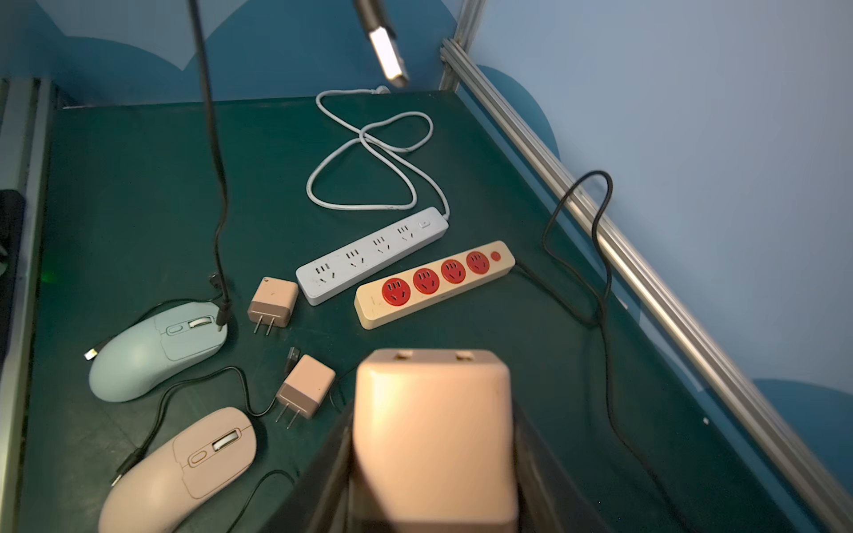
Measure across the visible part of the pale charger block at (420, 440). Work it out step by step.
True size ≈ 4.0 cm
Edges: (352, 440), (512, 441)
Apparent size = √((512 - 352)² + (441 - 440)²) = 160 px
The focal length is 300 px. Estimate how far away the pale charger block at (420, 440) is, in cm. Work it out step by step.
Distance from the camera = focal length × true size / apparent size = 300 × 4.0 / 160 = 7.5 cm
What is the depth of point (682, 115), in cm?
41.5
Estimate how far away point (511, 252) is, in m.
0.537
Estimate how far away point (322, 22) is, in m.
0.541
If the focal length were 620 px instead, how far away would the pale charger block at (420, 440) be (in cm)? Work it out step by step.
Distance from the camera = focal length × true size / apparent size = 620 × 4.0 / 160 = 15.5 cm
